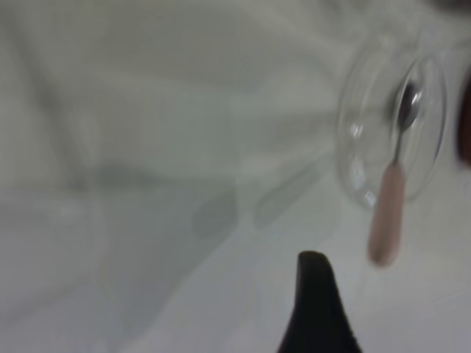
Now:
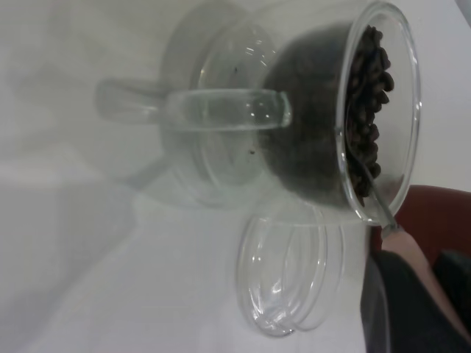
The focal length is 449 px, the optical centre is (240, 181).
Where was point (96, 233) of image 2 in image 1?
[204, 53]
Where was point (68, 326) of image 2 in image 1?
[179, 153]
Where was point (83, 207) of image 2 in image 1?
[192, 17]
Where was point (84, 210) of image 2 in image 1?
[193, 22]
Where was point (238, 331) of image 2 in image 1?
[330, 197]
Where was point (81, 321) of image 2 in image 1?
[191, 150]
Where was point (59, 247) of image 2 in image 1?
[169, 60]
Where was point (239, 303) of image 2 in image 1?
[333, 167]
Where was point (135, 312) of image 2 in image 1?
[239, 154]
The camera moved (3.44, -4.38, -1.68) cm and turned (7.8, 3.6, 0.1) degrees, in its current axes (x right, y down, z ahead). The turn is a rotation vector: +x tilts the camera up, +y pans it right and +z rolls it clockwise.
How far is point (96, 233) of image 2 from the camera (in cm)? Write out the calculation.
Match in image 1: (204, 53)
Lens distortion: small
Without the rotation = (204, 53) rotated by (-7.8, -3.6, -0.1) degrees = (177, 116)
Parallax in y = 116 - 233 = -117 px
Pixels from centre = 116 - 181 = -65 px
Depth = (focal length × move down - pixels from centre × move ahead) / parallax = (449 × (-4.38) - (-65) × (-1.68)) / (-117) = (-1966.62 - 109.2) / (-117) = -2075.82 / (-117) = 17.7 cm
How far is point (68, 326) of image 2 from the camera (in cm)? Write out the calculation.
Match in image 1: (179, 153)
Lens distortion: small
Without the rotation = (179, 153) rotated by (-7.8, -3.6, -0.1) degrees = (150, 214)
Parallax in y = 214 - 326 = -112 px
Pixels from centre = 214 - 181 = 33 px
Depth = (focal length × move down - pixels from centre × move ahead) / parallax = (449 × (-4.38) - 33 × (-1.68)) / (-112) = (-1966.62 - (-55.44)) / (-112) = -1911.18 / (-112) = 17.1 cm
